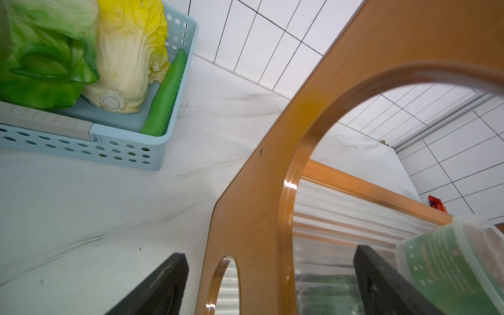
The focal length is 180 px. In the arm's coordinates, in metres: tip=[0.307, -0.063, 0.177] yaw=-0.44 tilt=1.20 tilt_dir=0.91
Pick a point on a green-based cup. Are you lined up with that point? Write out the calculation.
Green-based cup: pixel (447, 267)
Going straight down, the gripper lands at: (190, 283)
Offset right in the image ≈ 0.148 m
Offset up in the image ≈ 0.002 m
Image right, in the arm's axes = (cos(yaw), sin(yaw)) = (cos(-0.44), sin(-0.44)) = (0.905, -0.426)
Image up, in the arm's axes = (-sin(yaw), cos(yaw)) = (0.426, 0.905)
Move = offset right × image right + offset up × image up = 0.148 × (0.905, -0.426) + 0.002 × (0.426, 0.905) = (0.135, -0.061) m
Goal = tip + move = (0.307, -0.063) + (0.135, -0.061) = (0.442, -0.124) m
Length of the move = √(0.135² + (-0.061)²) = 0.148 m
Lined up (within 0.02 m)? 0.148 ≥ 0.02, so no
